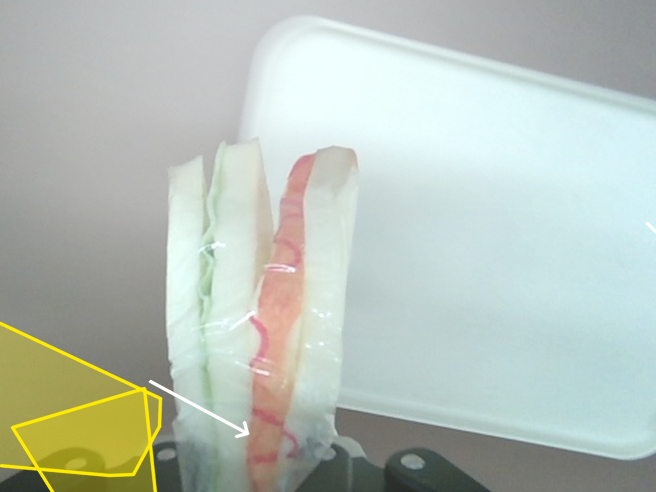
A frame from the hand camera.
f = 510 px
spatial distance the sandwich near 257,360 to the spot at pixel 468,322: 29cm
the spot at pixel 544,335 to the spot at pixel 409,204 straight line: 15cm
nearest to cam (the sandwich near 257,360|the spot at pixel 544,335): the sandwich near 257,360
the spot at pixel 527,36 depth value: 32cm
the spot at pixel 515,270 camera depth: 37cm
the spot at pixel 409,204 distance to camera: 35cm
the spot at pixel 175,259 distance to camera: 14cm
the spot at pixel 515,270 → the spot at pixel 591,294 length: 6cm
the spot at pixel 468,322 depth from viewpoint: 39cm
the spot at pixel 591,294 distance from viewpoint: 38cm
